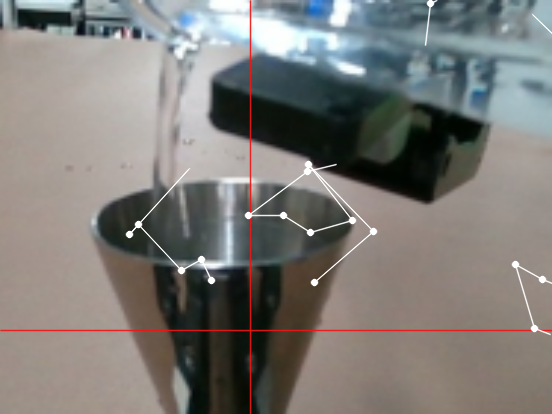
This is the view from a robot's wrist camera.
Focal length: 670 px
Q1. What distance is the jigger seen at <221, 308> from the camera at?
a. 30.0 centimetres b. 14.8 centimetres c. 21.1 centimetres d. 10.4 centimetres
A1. d.

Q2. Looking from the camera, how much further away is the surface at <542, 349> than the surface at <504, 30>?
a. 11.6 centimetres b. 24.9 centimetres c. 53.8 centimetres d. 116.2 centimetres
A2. b.

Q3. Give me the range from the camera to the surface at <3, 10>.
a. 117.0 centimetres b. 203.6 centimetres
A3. a.

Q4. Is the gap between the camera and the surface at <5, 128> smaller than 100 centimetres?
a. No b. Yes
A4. b.

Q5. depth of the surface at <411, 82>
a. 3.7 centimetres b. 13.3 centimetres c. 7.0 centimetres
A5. b.

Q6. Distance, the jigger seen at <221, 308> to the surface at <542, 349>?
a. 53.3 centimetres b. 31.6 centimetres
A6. b.

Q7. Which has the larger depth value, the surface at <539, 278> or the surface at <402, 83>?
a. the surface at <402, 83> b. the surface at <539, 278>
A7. b.

